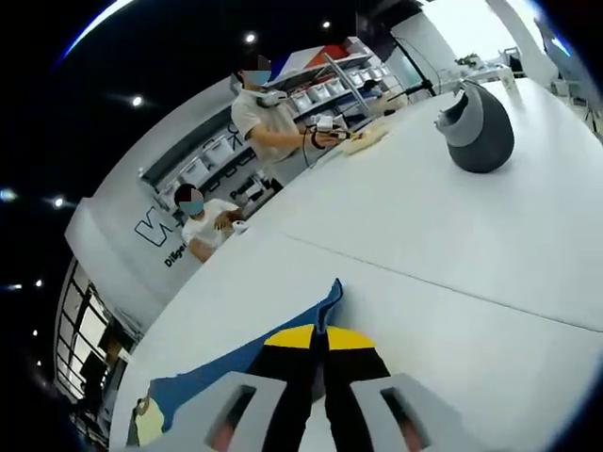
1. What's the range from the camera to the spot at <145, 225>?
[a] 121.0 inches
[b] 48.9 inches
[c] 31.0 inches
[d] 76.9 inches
d
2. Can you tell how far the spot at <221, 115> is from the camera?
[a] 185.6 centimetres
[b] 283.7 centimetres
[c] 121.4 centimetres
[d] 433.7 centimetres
a
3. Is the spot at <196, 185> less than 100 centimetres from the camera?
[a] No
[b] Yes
a
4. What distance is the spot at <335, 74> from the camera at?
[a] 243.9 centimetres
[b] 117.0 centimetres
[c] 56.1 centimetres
a
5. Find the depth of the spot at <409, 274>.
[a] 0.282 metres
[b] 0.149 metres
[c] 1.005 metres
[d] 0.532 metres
b
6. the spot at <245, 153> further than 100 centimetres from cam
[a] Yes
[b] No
a
